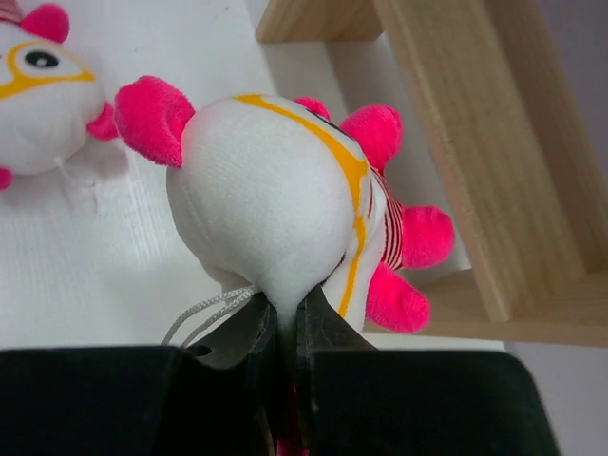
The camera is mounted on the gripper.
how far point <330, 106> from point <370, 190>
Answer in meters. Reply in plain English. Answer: Measured point to point, point <330, 106> and point <370, 190> are 0.397 m apart.
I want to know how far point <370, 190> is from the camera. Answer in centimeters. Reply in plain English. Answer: The range from the camera to point <370, 190> is 14.0 cm.
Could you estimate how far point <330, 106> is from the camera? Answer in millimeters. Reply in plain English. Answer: Point <330, 106> lies at roughly 507 mm from the camera.
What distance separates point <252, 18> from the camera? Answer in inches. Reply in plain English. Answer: Looking through the camera, point <252, 18> is about 19.1 in away.
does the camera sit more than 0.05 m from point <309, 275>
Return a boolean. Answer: True
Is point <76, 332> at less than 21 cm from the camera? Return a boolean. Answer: False
